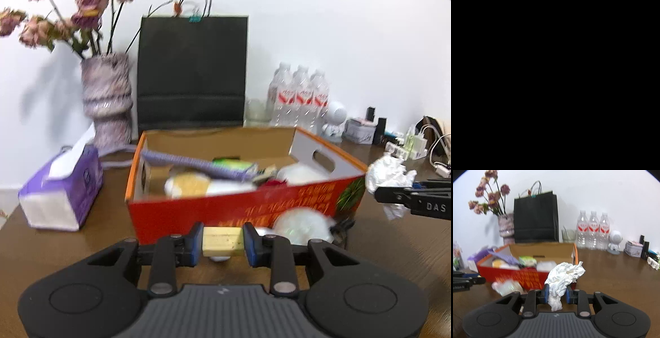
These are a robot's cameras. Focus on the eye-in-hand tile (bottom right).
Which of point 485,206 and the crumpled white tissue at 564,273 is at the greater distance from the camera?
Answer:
point 485,206
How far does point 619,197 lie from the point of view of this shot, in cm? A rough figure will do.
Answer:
approximately 38 centimetres
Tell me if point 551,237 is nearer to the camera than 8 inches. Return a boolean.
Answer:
false
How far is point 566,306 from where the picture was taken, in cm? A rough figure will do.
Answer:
approximately 21 centimetres
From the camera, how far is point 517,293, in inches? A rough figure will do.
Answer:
approximately 3 inches
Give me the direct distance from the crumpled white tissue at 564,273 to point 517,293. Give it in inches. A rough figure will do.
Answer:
approximately 3 inches
